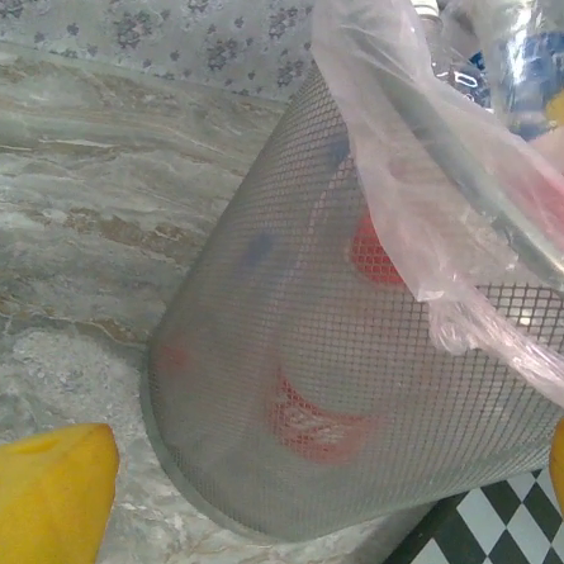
How far am I from the black-and-white checkerboard seen at column 502, row 524, measured at the fingertips in cm? Digits only.
Answer: 38.9
